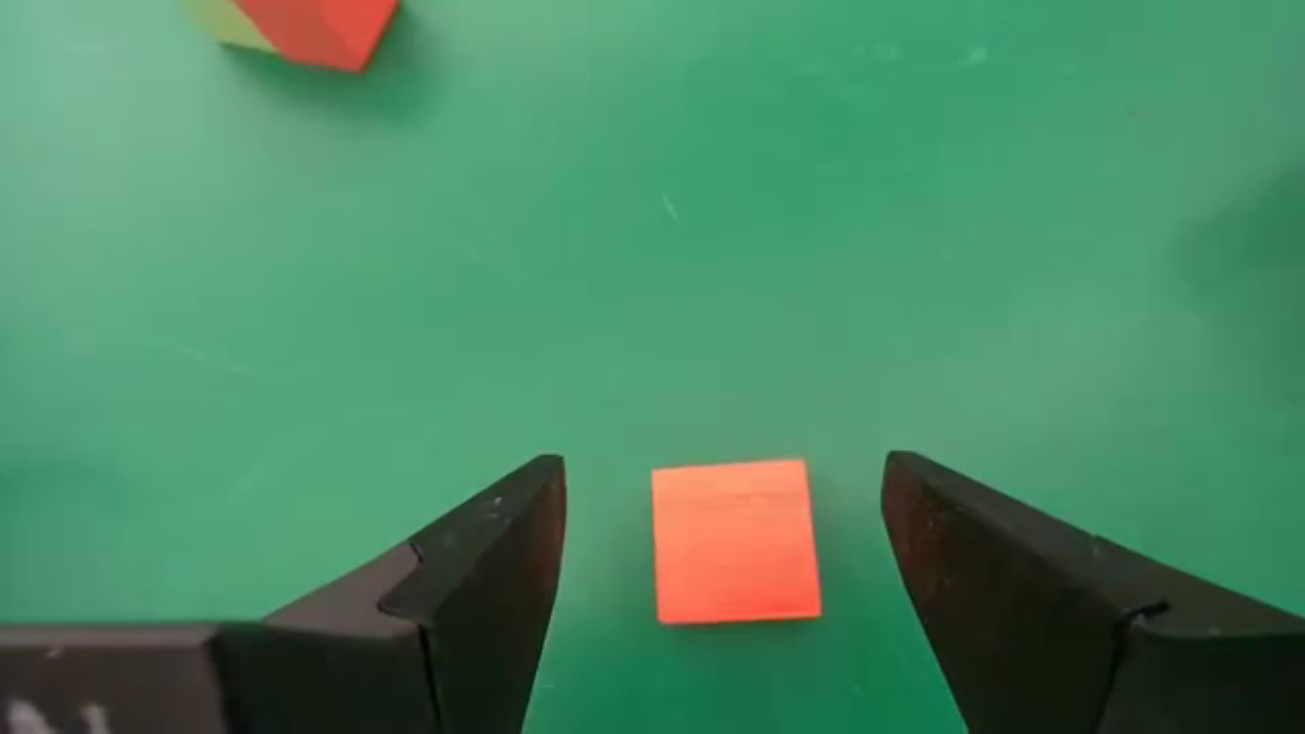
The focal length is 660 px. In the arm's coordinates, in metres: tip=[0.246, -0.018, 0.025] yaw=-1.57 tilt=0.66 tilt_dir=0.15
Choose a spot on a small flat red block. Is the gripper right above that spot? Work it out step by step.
Small flat red block: at (737, 541)
Going straight down, the gripper lands at: (722, 502)
Error right in the picture ≈ 0.003 m
Error up in the picture ≈ -0.007 m
Picture right, in the arm's axes = (cos(yaw), sin(yaw)) = (cos(-1.57), sin(-1.57)) = (0.001, -1.000)
Picture up, in the arm's axes = (-sin(yaw), cos(yaw)) = (1.000, 0.001)
Move = error right · picture right + error up · picture up = 0.003 · (0.001, -1.000) + (-0.007) · (1.000, 0.001) = (-0.007, -0.003) m
New position = tip + move = (0.246, -0.018) + (-0.007, -0.003) = (0.239, -0.021) m
Distance to move = √((-0.007)² + (-0.003)²) = 0.008 m
Lined up (within 0.02 m)? 0.008 < 0.02, so yes
